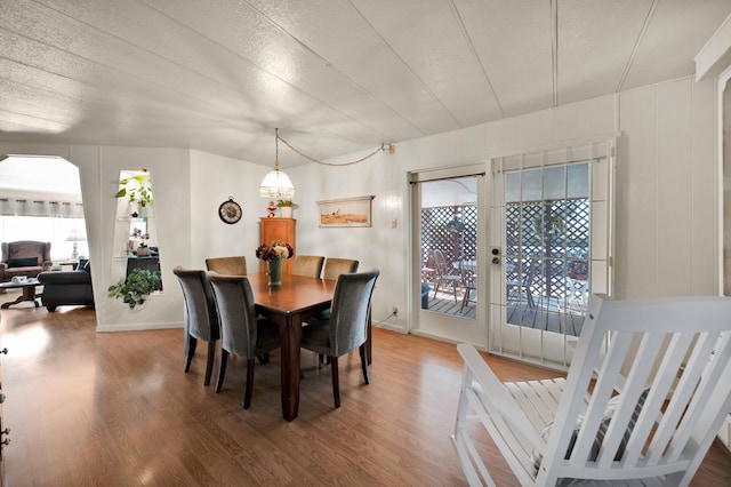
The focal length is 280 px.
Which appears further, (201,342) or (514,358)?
(201,342)

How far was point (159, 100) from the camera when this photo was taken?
2.36 metres

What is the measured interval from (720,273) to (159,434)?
3.56 m

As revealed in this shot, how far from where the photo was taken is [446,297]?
3.27 m

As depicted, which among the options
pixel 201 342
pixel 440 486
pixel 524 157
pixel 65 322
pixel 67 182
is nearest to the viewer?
pixel 440 486

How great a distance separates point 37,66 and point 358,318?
2.77m

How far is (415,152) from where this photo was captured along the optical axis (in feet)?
10.9

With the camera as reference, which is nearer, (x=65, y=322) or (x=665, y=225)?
(x=665, y=225)

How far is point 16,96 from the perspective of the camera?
2295mm

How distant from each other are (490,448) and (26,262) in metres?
9.43

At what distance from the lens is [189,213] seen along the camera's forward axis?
3.81m

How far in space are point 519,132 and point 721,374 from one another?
2.36 metres

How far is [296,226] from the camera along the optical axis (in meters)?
4.62

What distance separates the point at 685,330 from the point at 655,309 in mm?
128

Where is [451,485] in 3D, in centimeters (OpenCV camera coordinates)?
(42, 117, 137)

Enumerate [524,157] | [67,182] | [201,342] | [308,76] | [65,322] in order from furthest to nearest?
[67,182] → [65,322] → [201,342] → [524,157] → [308,76]

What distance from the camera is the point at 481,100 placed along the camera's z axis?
7.80 ft

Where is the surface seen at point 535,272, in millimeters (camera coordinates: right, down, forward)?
(1581, 271, 2637)

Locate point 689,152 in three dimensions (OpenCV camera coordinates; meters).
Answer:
(2.30, -0.65, 2.01)

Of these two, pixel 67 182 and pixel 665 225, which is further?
pixel 67 182

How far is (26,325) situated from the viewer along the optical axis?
3.80 m

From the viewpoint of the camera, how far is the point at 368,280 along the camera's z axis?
2055mm

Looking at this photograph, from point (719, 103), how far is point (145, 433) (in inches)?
161
